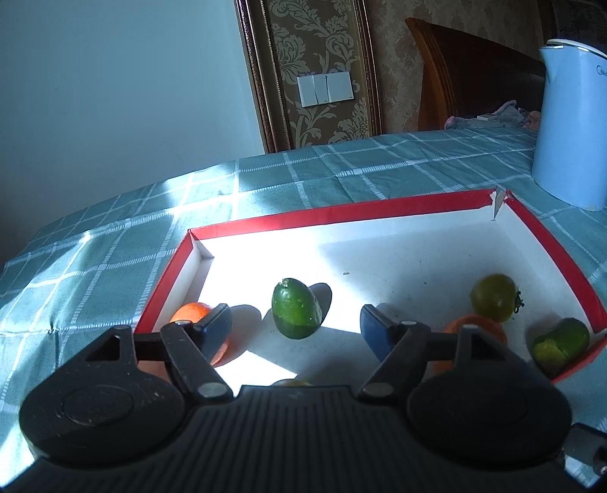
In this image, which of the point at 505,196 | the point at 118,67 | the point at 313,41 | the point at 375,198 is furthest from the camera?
the point at 313,41

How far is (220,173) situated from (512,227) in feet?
1.491

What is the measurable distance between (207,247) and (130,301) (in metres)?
0.096

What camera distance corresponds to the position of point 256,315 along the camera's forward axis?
0.665ft

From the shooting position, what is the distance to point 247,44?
579 mm

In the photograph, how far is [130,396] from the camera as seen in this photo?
0.166ft

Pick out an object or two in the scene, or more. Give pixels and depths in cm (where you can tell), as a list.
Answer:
- orange (193, 314)
- white switch panel (332, 87): 73.2 cm
- wooden chair (466, 72): 84.7 cm

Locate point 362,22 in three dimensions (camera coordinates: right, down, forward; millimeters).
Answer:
(208, -673, 667)

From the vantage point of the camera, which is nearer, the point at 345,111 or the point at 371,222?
the point at 371,222

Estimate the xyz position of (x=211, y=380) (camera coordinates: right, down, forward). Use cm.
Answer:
(-2.0, 3.4, 6.1)

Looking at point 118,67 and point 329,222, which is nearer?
point 329,222

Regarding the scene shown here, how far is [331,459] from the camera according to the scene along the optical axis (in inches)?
1.50

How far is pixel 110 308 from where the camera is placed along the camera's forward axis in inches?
9.11

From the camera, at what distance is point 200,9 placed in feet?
1.702

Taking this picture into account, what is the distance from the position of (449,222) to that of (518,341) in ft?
0.454

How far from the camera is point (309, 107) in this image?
0.737 meters

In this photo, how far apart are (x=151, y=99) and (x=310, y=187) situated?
0.546m

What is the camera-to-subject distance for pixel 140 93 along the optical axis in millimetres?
587
